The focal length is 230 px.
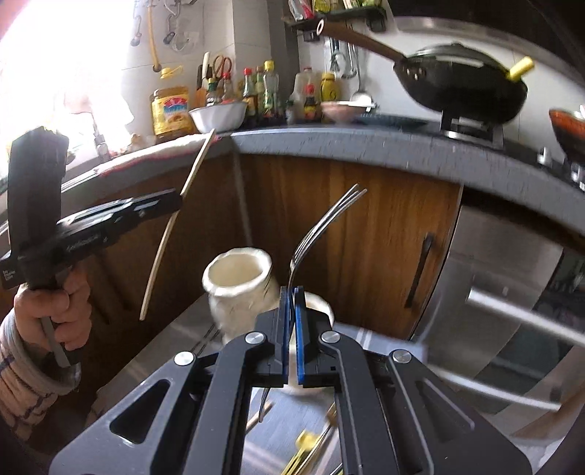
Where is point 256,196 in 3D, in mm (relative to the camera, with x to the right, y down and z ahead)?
(-78, -102, 521)

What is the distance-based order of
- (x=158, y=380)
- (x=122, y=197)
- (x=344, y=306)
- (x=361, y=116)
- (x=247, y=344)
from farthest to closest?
(x=361, y=116), (x=344, y=306), (x=122, y=197), (x=247, y=344), (x=158, y=380)

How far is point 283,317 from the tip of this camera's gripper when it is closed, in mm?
35

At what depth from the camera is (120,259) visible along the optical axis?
0.355m

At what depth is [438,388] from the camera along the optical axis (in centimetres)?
4.7

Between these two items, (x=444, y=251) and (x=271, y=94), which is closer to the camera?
(x=444, y=251)

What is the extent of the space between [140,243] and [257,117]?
57.2 cm

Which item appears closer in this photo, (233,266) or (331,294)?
(233,266)

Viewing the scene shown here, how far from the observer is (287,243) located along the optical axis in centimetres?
52.2

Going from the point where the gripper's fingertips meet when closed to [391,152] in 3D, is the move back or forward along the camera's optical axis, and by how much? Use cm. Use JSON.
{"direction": "forward", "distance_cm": 12.3}

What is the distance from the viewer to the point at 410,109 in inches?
24.93

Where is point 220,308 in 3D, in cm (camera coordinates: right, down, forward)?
(-8.0, 7.9, 24.3)

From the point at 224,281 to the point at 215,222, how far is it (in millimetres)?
278

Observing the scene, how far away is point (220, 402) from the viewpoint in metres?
0.048

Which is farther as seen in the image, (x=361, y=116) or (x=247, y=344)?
(x=361, y=116)

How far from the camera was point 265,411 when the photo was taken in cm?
23.2

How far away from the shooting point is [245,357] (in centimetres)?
6.8

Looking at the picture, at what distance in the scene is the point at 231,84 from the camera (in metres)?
0.682

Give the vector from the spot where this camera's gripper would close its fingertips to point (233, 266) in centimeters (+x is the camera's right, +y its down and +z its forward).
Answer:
(-7.5, -0.1, 16.0)

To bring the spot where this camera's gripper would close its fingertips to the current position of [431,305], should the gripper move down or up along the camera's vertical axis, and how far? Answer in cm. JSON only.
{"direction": "down", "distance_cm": 7.9}

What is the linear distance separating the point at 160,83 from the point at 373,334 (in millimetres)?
1113

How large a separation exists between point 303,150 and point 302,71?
2.564 feet

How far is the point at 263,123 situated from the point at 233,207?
37.2cm

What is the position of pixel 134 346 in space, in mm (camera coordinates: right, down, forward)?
(-373, 256, 401)

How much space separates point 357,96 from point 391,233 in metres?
0.690

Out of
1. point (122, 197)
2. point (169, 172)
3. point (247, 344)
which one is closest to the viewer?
point (247, 344)

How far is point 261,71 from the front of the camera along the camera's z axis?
64.4 cm
